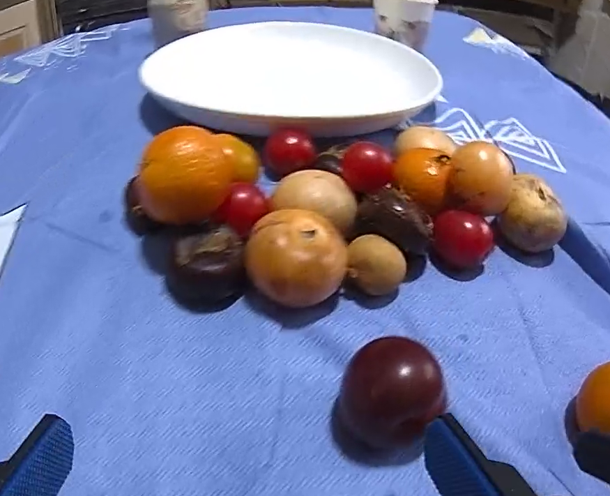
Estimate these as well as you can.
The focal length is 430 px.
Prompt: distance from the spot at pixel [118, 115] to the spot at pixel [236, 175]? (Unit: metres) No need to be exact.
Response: 0.18

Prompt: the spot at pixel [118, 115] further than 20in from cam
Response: No.

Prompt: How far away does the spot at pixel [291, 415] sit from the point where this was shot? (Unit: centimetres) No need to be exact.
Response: 16

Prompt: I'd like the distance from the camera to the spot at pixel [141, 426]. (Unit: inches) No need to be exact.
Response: 6

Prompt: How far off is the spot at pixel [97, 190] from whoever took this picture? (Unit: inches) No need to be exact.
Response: 10

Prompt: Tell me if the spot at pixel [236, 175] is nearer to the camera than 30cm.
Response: Yes.

